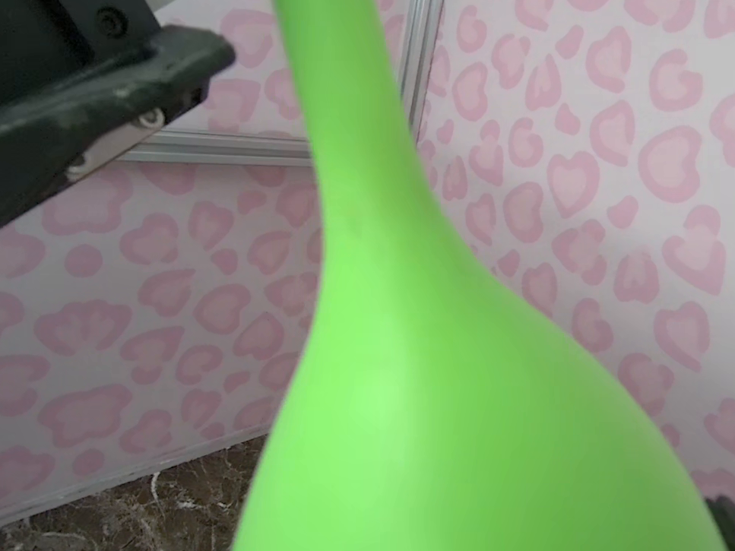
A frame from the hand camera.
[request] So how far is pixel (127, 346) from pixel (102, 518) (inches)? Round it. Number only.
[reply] 7
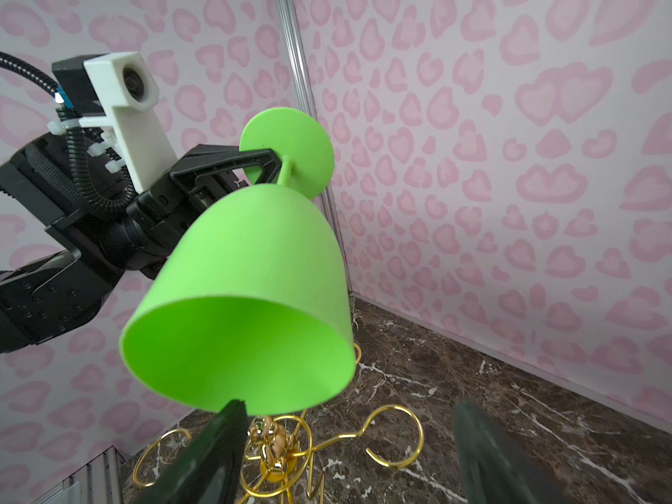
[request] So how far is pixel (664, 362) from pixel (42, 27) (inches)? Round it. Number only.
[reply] 46
